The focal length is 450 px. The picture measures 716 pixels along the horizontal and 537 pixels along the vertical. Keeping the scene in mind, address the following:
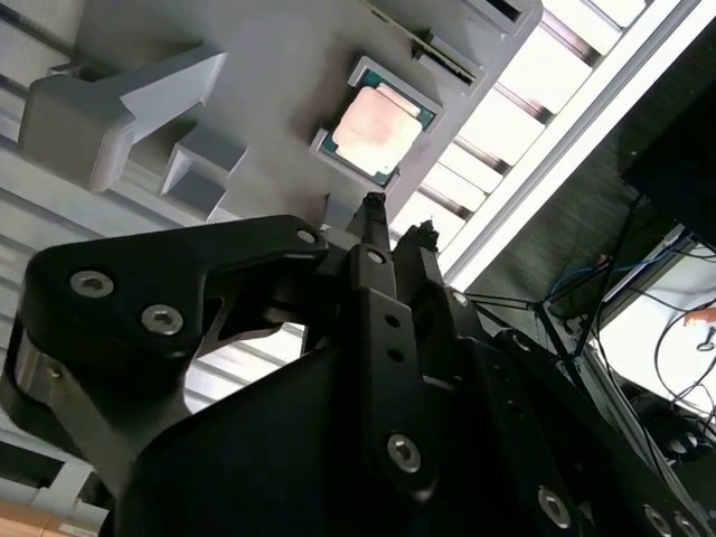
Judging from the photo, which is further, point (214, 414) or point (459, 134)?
point (459, 134)

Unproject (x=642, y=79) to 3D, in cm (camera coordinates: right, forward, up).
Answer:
(17.3, 26.4, 11.2)

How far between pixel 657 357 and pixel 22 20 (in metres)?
1.603

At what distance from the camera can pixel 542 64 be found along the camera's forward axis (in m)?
0.260

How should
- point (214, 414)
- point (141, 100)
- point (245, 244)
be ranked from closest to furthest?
point (214, 414), point (245, 244), point (141, 100)

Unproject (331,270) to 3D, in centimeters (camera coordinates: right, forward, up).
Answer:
(-0.6, 11.0, -0.1)

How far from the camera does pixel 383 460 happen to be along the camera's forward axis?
0.061m

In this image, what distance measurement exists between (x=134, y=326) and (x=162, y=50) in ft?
0.796

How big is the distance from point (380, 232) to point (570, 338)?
4.715ft

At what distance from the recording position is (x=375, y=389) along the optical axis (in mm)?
72

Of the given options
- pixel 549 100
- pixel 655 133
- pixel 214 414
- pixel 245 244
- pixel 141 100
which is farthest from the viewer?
pixel 655 133

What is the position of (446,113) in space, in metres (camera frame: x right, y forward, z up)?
(0.055, 0.269, 0.093)

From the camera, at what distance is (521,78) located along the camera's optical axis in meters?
0.265

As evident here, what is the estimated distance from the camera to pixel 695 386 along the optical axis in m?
1.395

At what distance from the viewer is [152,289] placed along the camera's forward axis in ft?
0.249

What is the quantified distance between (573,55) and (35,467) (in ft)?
3.407

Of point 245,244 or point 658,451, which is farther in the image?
point 658,451

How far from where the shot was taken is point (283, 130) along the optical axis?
10.92 inches

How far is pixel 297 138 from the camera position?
0.280m

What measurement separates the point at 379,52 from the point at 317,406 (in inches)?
9.11

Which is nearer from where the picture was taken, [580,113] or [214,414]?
[214,414]

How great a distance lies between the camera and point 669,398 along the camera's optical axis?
143.5 cm

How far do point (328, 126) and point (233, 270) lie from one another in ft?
0.669
